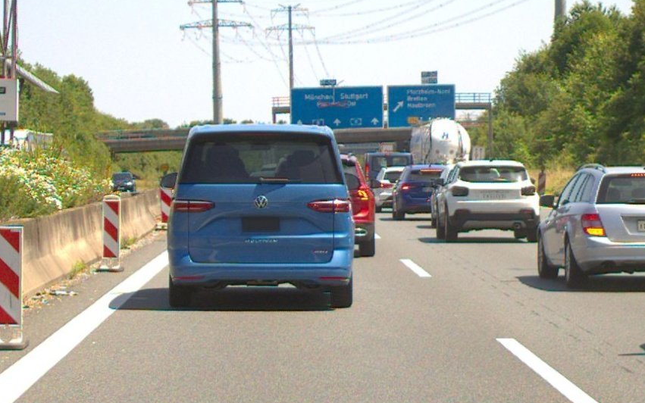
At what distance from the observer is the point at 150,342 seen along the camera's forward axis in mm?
21379

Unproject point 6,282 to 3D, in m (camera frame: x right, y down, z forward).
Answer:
(-3.03, 0.77, 24.88)

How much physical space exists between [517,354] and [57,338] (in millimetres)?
3882

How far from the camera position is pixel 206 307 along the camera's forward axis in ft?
85.9

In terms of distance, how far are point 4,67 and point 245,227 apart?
6.90m

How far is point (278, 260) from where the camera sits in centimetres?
2572

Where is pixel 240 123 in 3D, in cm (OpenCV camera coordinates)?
(-83, -79, 2648)

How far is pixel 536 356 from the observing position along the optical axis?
20.0 m

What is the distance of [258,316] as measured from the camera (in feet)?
81.9

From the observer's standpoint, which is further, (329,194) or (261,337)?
(329,194)

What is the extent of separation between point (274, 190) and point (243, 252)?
0.69 m

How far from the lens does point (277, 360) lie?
64.7ft

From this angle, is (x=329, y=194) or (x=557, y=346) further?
(x=329, y=194)

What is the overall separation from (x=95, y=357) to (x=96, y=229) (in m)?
16.5

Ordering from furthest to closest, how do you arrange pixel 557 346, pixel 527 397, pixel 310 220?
pixel 310 220 → pixel 557 346 → pixel 527 397

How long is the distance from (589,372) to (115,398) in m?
3.86

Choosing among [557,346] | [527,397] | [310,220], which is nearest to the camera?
[527,397]

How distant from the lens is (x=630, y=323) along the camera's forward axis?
23920 mm

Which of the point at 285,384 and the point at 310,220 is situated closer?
the point at 285,384

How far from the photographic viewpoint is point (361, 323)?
78.5 ft

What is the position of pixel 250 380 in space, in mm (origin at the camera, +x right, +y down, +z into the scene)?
(-492, 1219, 17780)

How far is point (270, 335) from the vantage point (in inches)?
879

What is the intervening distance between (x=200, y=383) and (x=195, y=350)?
2.96 metres
